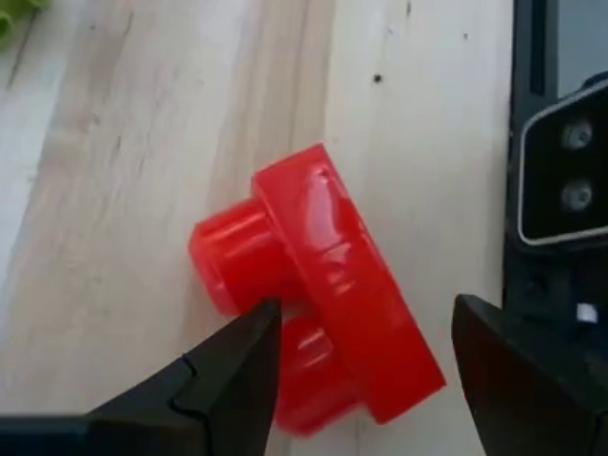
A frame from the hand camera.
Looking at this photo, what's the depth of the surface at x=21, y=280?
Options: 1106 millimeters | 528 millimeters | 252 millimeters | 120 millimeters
120 millimeters
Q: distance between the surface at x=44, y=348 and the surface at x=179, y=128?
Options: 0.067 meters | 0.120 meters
0.067 meters
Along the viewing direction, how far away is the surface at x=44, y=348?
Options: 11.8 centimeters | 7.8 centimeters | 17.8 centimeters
11.8 centimeters
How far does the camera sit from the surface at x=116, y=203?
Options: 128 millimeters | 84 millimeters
128 millimeters
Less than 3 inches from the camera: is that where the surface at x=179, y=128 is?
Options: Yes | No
No
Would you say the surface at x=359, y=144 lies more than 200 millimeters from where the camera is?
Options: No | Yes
No
